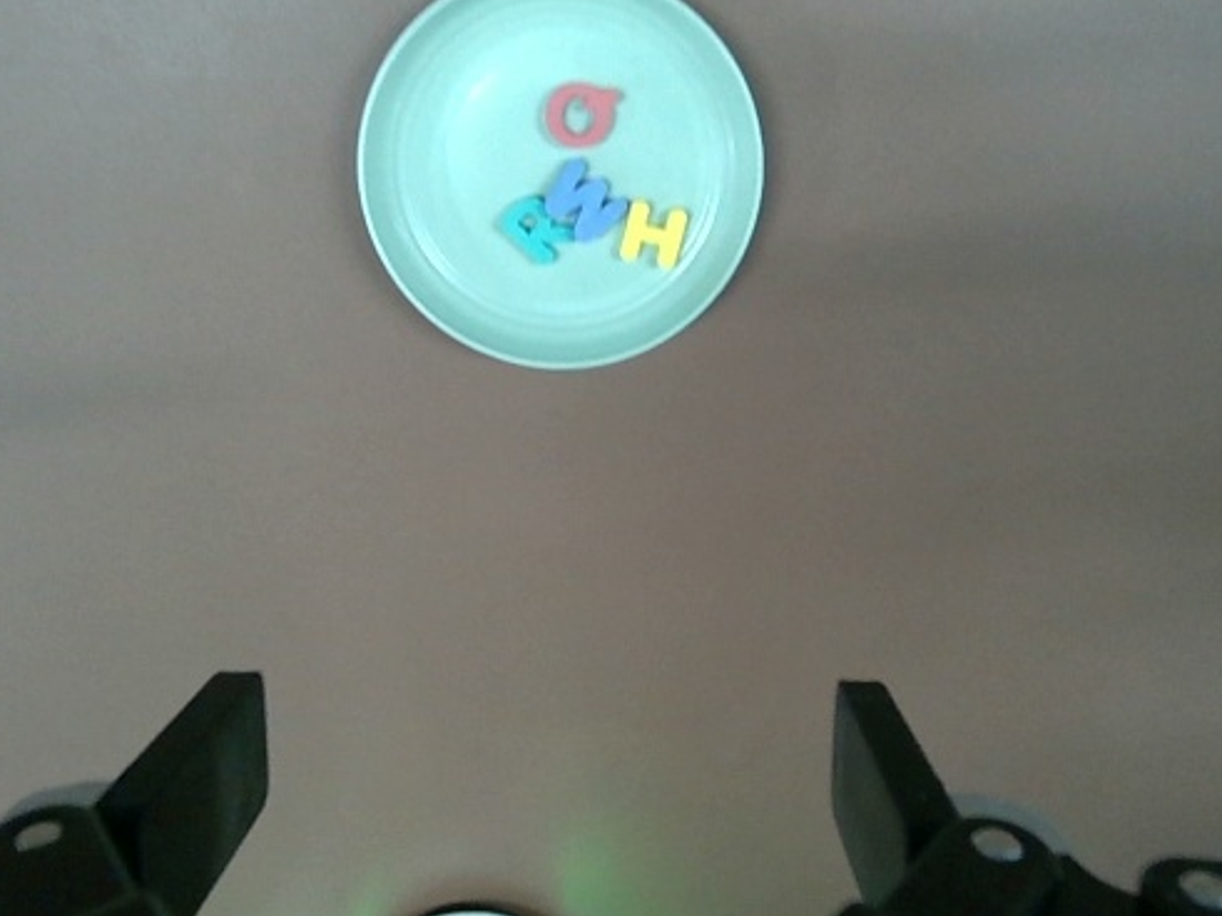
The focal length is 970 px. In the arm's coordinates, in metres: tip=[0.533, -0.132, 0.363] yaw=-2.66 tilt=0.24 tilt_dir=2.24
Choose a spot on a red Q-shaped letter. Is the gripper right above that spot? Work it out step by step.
Red Q-shaped letter: at (591, 98)
Where the gripper would land: (558, 260)
Error right in the picture ≈ 0.019 m
Error up in the picture ≈ 0.082 m
Picture right, in the arm's axes = (cos(yaw), sin(yaw)) = (cos(-2.66), sin(-2.66)) = (-0.886, -0.463)
Picture up, in the arm's axes = (-sin(yaw), cos(yaw)) = (0.463, -0.886)
Move = error right · picture right + error up · picture up = 0.019 · (-0.886, -0.463) + 0.082 · (0.463, -0.886) = (0.021, -0.081) m
New position = tip + move = (0.533, -0.132) + (0.021, -0.081) = (0.554, -0.213) m
Distance to move = √(0.021² + (-0.081)²) = 0.084 m
Lined up (within 0.02 m)? 0.084 ≥ 0.02, so no
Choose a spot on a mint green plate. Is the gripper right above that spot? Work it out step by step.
Mint green plate: at (464, 143)
Where the gripper would land: (558, 260)
Error right in the picture ≈ -0.045 m
Error up in the picture ≈ 0.062 m
Picture right, in the arm's axes = (cos(yaw), sin(yaw)) = (cos(-2.66), sin(-2.66)) = (-0.886, -0.463)
Picture up, in the arm's axes = (-sin(yaw), cos(yaw)) = (0.463, -0.886)
Move = error right · picture right + error up · picture up = -0.045 · (-0.886, -0.463) + 0.062 · (0.463, -0.886) = (0.069, -0.034) m
New position = tip + move = (0.533, -0.132) + (0.069, -0.034) = (0.602, -0.166) m
Distance to move = √(0.069² + (-0.034)²) = 0.077 m
Lined up (within 0.02 m)? 0.077 ≥ 0.02, so no
